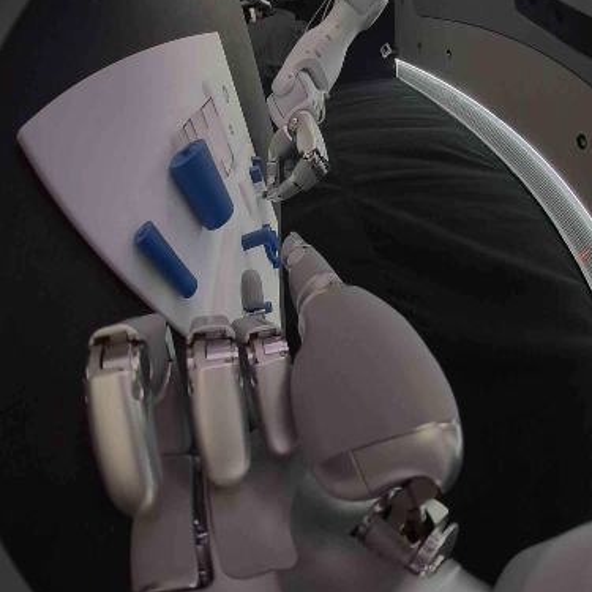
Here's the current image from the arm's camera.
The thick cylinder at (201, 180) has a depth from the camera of 145 millimetres.
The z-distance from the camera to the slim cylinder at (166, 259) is 112 millimetres.
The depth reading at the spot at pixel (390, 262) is 772 millimetres.
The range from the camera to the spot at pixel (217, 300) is 188 millimetres.
